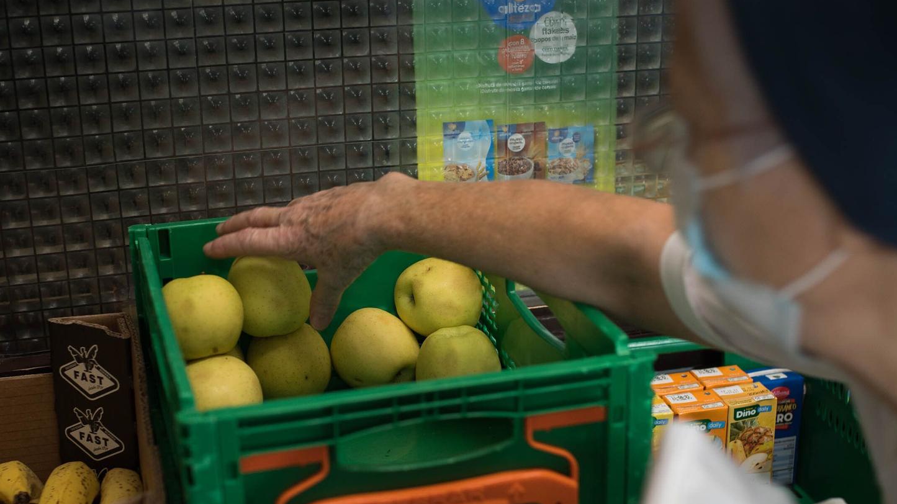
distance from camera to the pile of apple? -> About 1.54 m.
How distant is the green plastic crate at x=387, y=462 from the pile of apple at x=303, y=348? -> 0.20 m
